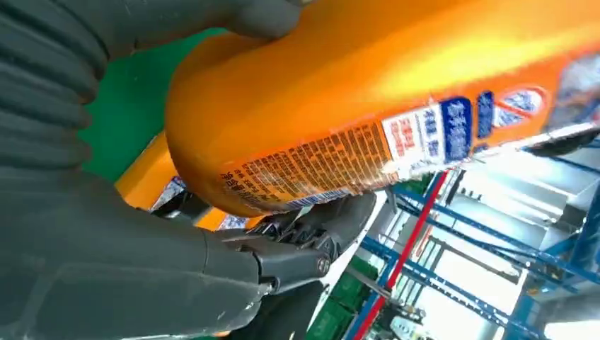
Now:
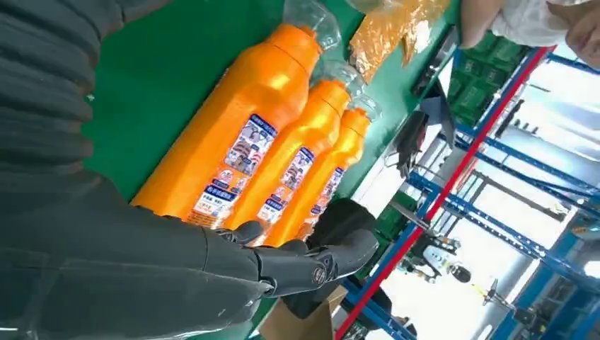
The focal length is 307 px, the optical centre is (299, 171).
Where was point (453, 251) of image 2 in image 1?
[419, 321]
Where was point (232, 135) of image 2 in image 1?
[155, 195]
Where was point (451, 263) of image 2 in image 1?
[419, 335]
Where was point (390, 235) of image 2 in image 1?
[354, 306]
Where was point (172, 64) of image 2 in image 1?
[101, 130]
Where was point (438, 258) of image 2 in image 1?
[405, 330]
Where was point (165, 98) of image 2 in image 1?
[91, 161]
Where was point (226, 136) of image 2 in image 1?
[149, 196]
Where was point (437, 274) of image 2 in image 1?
out of view
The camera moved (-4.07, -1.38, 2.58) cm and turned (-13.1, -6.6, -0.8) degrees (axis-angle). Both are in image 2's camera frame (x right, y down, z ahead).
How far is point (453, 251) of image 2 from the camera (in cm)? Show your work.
Same point in image 1: (419, 321)
Lens distortion: small
Without the rotation = (419, 321) rotated by (13.1, 6.6, 0.8) degrees = (448, 248)
Disparity in x = 448 − 453 = -5 px, too small to triangulate
Estimated depth ≈ 380.3 cm
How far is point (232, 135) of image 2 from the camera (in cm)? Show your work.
Same point in image 1: (155, 195)
Lens distortion: small
Without the rotation = (155, 195) rotated by (13.1, 6.6, 0.8) degrees = (195, 123)
Disparity in x = 195 − 232 = -37 px
Pixels from centre = 195 − 299 = -104 px
Depth = (focal length × move right − pixels from centre × move ahead) ÷ disparity = (307 × (-4.07) − (-104) × 2.58) ÷ (-37) = (-1249.49 − (-268.32)) ÷ (-37) = -981.17 ÷ (-37) = 26.5 cm
